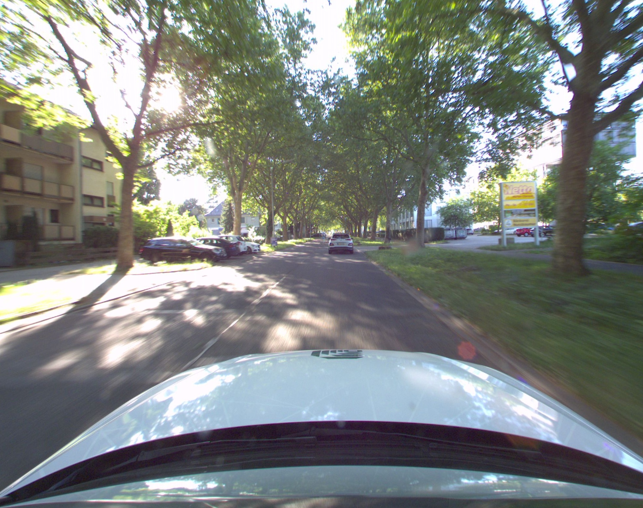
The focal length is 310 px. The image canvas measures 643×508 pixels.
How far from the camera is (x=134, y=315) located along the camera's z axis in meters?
6.27

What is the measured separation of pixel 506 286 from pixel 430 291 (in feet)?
5.67

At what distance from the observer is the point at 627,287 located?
6462 millimetres

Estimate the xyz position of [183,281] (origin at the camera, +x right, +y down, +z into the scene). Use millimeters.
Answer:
(-4631, 890, 10876)

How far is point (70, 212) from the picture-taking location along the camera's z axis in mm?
22476

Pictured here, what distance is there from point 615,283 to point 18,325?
1223 cm

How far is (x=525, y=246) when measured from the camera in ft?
67.2

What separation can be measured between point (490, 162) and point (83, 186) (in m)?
29.9

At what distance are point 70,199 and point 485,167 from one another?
30371mm

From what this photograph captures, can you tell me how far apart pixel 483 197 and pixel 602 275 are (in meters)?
51.5

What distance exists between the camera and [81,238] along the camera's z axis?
21171 millimetres

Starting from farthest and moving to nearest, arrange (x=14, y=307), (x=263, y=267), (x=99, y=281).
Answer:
(x=263, y=267) > (x=99, y=281) > (x=14, y=307)

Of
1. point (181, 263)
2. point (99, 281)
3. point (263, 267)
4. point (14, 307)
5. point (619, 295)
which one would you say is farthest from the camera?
point (181, 263)

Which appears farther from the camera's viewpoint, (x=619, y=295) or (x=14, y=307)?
(x=14, y=307)

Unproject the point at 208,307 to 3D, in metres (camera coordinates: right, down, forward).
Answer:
(-2.39, 1.10, 6.85)

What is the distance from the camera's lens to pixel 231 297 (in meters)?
7.91

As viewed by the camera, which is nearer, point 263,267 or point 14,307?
point 14,307

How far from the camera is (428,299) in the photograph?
711 centimetres

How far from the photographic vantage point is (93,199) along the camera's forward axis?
24043mm

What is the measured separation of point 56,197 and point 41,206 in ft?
4.46

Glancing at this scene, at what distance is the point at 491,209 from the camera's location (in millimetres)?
51927

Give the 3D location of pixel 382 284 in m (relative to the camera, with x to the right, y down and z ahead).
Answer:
(1.83, 0.86, 9.29)
